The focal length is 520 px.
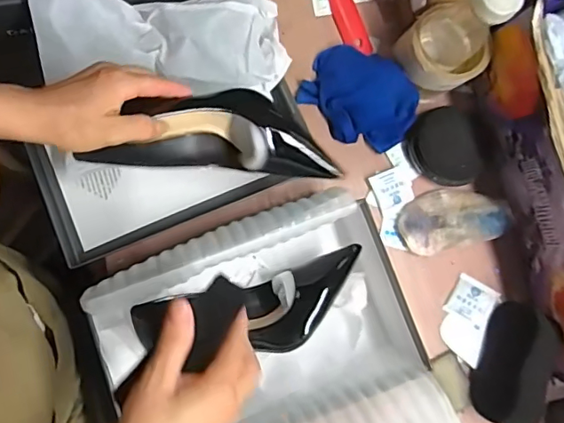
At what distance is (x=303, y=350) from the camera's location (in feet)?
1.957

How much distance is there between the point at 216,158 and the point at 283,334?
18.7 centimetres

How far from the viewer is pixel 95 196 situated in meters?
0.574

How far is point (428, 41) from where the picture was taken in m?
0.625

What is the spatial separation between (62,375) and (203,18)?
38.2cm

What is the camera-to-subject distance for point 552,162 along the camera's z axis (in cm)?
55.3

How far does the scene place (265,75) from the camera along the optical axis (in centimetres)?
51.5

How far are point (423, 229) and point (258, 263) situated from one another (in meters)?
0.195

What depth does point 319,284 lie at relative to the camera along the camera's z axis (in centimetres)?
55.9

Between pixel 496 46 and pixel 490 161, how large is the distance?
13.0 cm

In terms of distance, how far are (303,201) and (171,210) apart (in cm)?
15.5

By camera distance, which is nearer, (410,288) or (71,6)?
(71,6)

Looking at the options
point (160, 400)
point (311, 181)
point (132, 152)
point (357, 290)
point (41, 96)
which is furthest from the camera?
point (311, 181)

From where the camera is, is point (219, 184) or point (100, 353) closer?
point (100, 353)

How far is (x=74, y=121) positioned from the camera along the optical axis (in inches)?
15.49

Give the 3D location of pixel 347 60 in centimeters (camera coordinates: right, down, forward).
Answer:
(7.9, -18.4, 63.2)

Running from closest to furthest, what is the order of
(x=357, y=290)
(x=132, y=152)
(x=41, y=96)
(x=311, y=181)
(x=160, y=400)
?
(x=160, y=400) → (x=41, y=96) → (x=132, y=152) → (x=357, y=290) → (x=311, y=181)

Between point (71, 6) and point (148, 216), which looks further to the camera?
point (148, 216)

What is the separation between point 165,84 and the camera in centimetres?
43.8

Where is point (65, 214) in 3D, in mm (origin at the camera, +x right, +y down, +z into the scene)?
(-246, 4, 565)

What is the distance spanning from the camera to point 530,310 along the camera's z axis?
606 mm

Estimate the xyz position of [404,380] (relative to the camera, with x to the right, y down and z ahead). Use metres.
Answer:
(0.111, 0.156, 0.533)

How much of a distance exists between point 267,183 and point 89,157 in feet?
0.759
